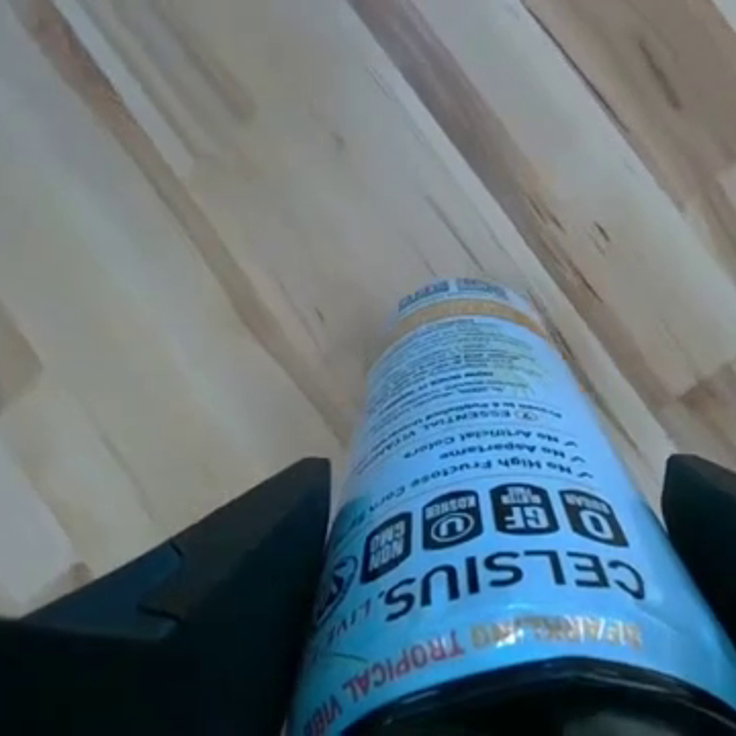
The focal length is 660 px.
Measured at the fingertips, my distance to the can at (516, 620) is 4.3 centimetres.
